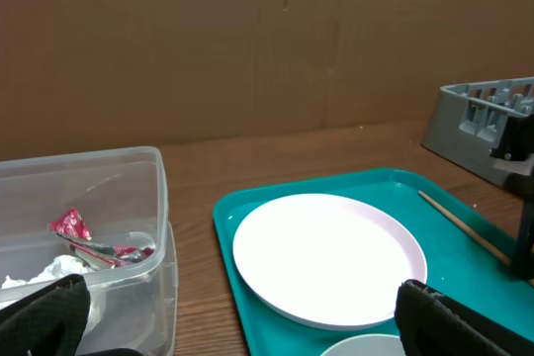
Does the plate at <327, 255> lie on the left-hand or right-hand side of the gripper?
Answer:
right
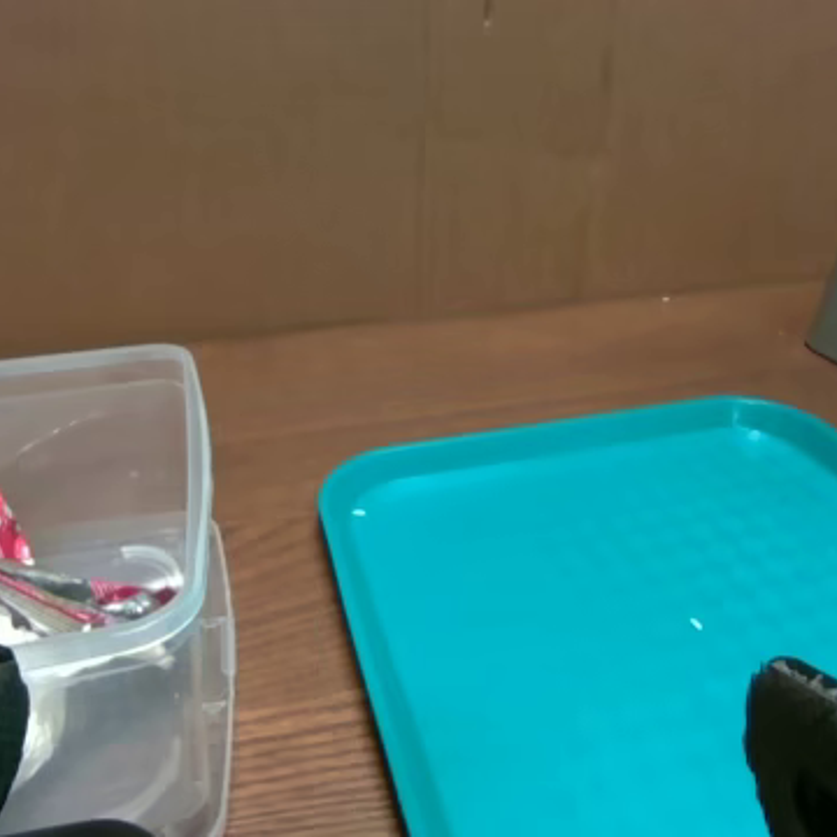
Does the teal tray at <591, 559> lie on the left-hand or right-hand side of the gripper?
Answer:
right
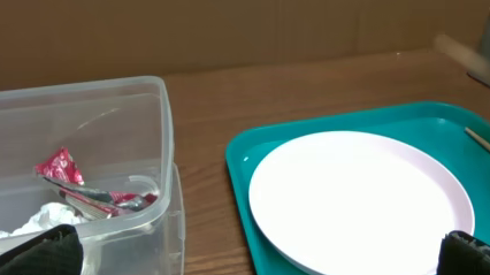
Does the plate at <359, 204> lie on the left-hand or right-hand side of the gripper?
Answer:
right
